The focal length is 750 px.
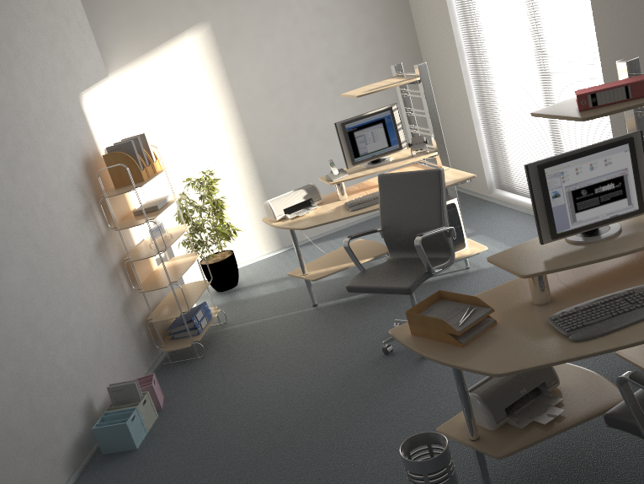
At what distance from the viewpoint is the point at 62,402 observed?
14.8 ft

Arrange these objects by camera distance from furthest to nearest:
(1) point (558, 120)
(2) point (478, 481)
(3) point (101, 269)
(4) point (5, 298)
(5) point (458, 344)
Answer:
(1) point (558, 120) → (3) point (101, 269) → (4) point (5, 298) → (2) point (478, 481) → (5) point (458, 344)

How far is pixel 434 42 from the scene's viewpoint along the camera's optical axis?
7.19 m

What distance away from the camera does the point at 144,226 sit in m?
6.04

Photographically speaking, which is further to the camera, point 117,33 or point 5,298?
point 117,33

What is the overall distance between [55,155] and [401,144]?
262 cm

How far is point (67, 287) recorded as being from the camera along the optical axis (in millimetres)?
4830

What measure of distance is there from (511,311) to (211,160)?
447cm

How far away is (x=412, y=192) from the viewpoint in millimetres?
4791

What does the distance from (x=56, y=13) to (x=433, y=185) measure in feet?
9.97

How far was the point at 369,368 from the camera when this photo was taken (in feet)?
15.5

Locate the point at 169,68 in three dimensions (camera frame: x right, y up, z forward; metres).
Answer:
(-1.41, 1.60, 6.89)

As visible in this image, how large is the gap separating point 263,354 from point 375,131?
6.36ft

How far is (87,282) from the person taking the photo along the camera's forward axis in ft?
16.6

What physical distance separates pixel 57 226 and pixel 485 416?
3.06 m

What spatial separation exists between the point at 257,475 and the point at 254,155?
13.0 feet

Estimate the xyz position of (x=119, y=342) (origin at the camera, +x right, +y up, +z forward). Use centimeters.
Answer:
(-145, -72, 529)

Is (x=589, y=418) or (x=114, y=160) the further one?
(x=114, y=160)

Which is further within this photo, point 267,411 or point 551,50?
point 551,50

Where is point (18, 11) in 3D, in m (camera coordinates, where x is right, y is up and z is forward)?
(-2.03, 1.54, 4.97)

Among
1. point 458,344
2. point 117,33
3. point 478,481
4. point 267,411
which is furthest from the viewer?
point 117,33

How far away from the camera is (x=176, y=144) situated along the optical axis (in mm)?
7057

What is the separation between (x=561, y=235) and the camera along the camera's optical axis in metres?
3.34
